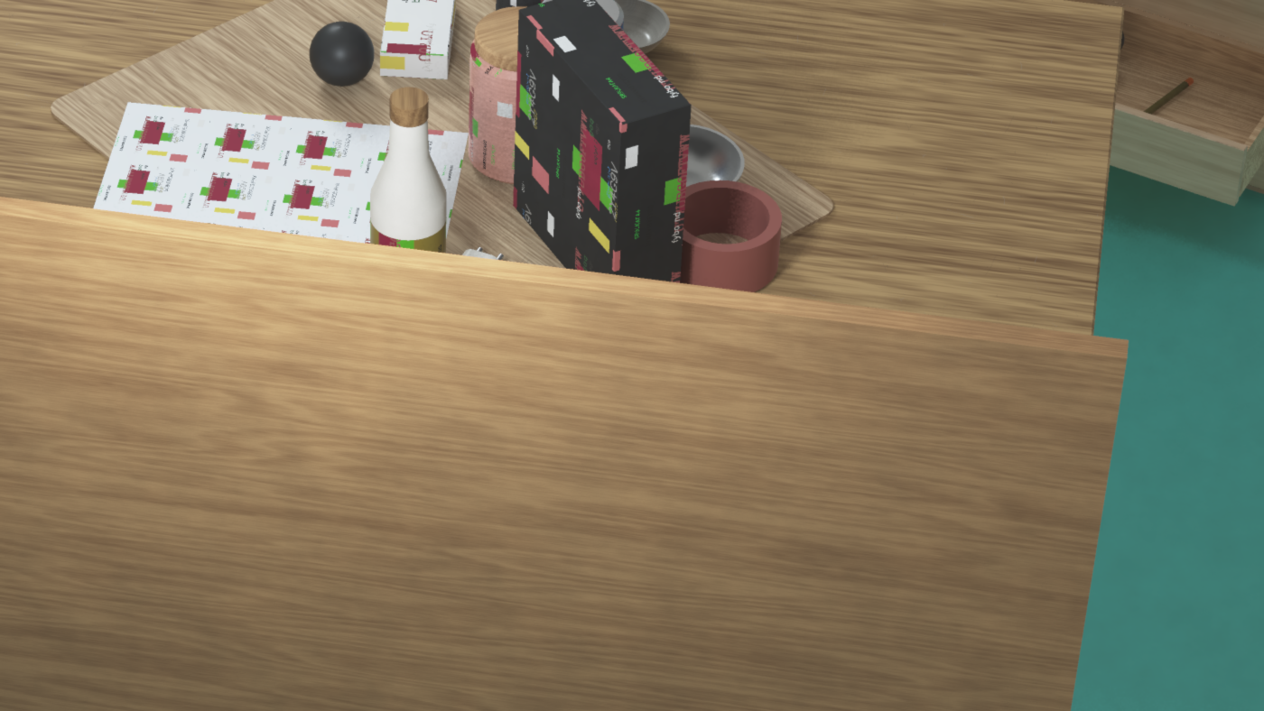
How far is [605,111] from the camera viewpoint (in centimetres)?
310.5

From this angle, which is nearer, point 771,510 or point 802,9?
point 771,510

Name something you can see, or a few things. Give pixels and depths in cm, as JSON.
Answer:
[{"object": "ball", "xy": [341, 53], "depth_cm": 341.0}]

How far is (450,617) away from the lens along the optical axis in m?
2.96

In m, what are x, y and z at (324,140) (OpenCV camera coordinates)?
(-0.264, -0.185, 3.388)

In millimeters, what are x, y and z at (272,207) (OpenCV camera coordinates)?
(-302, -125, 3314)

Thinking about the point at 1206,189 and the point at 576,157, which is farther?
the point at 1206,189

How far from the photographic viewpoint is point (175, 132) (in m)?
3.39

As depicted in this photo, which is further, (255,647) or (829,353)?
(255,647)

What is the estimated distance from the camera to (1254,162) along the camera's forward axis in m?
4.71

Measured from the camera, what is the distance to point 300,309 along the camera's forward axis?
2789mm

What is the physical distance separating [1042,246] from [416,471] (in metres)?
0.70

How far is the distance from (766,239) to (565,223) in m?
0.17

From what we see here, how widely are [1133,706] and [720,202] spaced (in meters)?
1.13

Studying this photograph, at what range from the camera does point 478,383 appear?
2.81m

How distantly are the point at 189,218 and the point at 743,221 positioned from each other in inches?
18.23

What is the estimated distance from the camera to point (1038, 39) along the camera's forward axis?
3.56 meters

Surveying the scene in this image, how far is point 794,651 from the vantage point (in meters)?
2.93
